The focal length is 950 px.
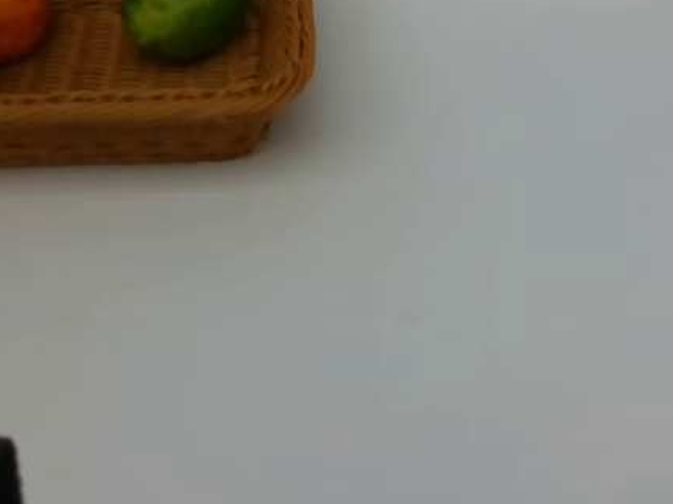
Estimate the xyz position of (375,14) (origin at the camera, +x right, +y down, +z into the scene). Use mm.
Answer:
(27, -165, 658)

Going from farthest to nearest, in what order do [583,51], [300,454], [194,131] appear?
[583,51] → [194,131] → [300,454]

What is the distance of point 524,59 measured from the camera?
0.622m

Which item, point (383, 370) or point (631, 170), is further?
point (631, 170)

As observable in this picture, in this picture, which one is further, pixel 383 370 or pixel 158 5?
pixel 158 5

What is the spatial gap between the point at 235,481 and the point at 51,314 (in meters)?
0.136

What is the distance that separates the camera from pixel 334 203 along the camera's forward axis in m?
0.530

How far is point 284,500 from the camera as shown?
405 mm

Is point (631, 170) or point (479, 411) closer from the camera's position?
point (479, 411)

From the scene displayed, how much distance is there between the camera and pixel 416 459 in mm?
419

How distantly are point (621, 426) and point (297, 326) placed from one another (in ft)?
0.515

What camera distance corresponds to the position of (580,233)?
51.3 cm

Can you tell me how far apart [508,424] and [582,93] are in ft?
0.834

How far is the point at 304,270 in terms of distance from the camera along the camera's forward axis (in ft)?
1.625

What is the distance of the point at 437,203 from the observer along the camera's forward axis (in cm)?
52.9

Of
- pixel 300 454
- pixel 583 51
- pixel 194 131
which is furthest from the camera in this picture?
pixel 583 51

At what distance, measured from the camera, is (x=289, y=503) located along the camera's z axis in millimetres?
404

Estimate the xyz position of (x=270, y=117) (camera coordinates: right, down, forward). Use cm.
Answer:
(-3.6, -7.4, 51.7)

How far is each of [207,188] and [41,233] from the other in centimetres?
9.3

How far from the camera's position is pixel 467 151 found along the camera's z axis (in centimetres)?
56.0

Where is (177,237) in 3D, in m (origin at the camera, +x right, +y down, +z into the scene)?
(-0.086, -0.008, 0.512)

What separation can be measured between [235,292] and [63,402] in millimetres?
100

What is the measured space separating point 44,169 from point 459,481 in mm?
299
